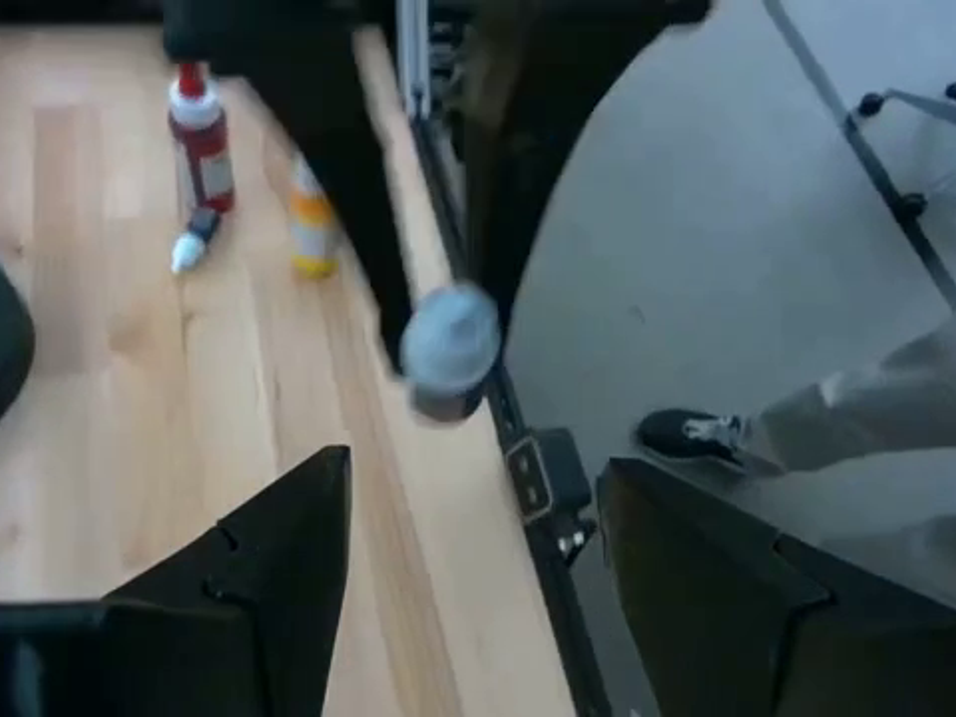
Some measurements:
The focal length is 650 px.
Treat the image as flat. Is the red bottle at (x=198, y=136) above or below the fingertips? Above.
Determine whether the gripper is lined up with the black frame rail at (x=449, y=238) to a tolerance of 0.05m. Yes.
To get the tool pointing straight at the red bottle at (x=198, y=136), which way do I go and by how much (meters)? Left: 0.147m / up: 0.053m.
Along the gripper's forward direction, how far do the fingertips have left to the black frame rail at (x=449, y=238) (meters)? 0.389m.
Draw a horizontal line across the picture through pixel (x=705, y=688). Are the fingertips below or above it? Above.
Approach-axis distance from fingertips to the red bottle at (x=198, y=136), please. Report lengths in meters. 0.312m.
